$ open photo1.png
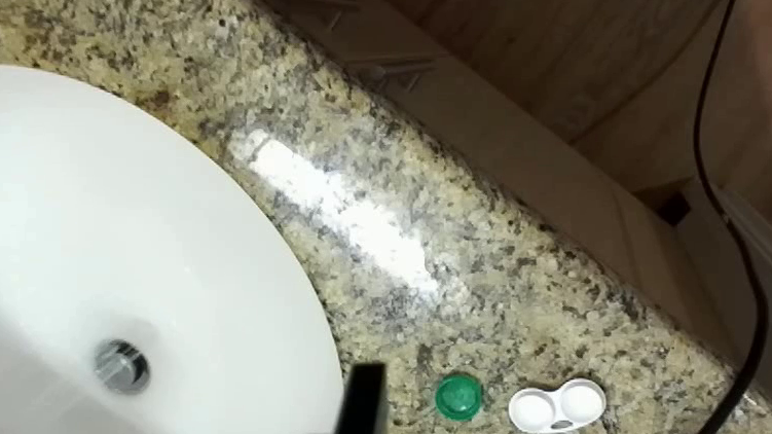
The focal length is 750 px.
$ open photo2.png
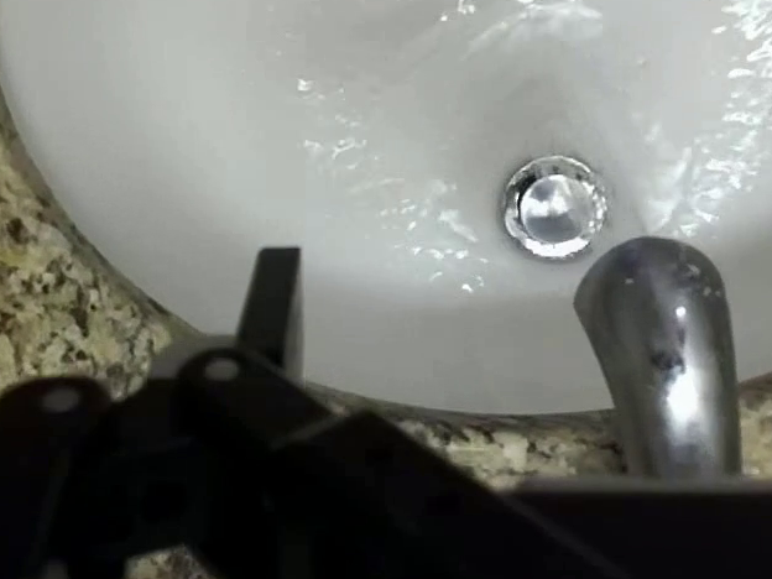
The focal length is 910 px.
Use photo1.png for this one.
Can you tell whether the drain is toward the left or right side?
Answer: left
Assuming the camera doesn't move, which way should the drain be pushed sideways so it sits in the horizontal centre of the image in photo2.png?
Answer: left
